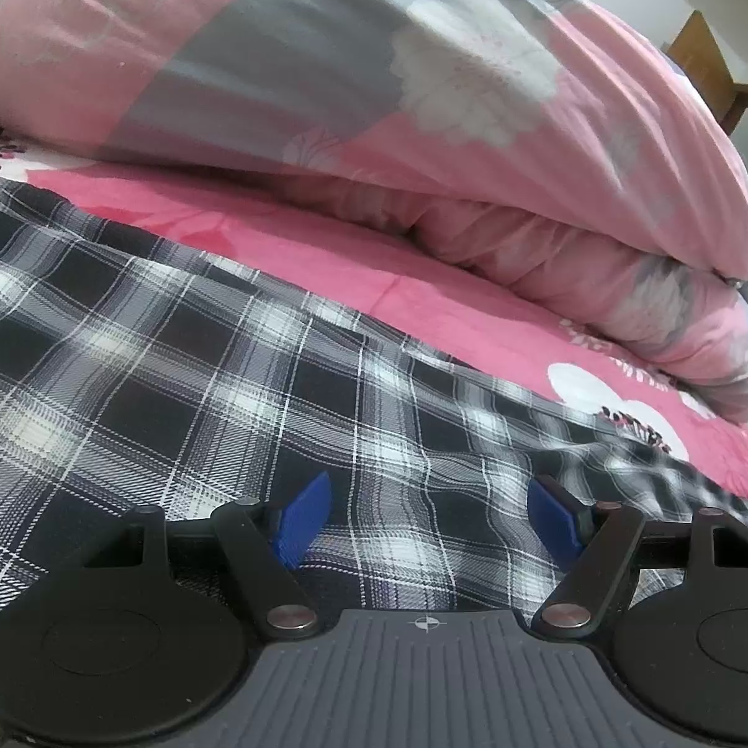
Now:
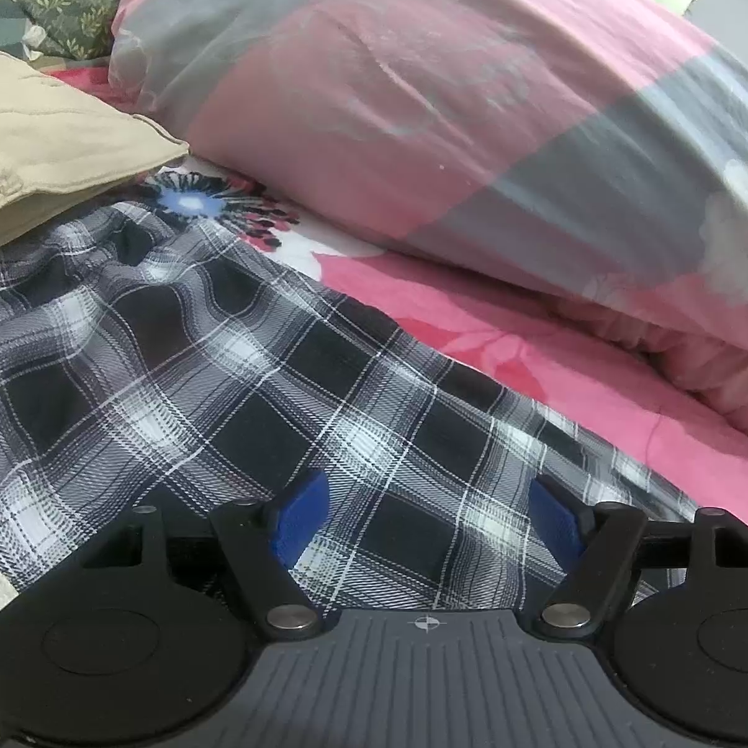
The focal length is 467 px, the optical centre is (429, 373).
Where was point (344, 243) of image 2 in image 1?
[61, 161]
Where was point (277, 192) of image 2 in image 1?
[8, 130]
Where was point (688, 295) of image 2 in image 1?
[399, 140]
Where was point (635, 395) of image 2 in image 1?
[369, 260]
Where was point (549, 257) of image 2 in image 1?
[237, 127]
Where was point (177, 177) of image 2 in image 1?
out of view
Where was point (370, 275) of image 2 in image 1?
[71, 179]
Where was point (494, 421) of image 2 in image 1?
[133, 264]
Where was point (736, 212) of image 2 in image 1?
[430, 43]
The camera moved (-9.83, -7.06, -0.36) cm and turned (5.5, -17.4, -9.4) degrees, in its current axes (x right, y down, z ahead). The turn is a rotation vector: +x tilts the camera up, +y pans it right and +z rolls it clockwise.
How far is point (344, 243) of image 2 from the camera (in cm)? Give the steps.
Match in image 1: (61, 161)
Lens distortion: too large to triangulate
Estimated depth ≈ 30.5 cm
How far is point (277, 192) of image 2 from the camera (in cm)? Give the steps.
Match in image 1: (8, 130)
Lens distortion: too large to triangulate
Estimated depth ≈ 30.0 cm
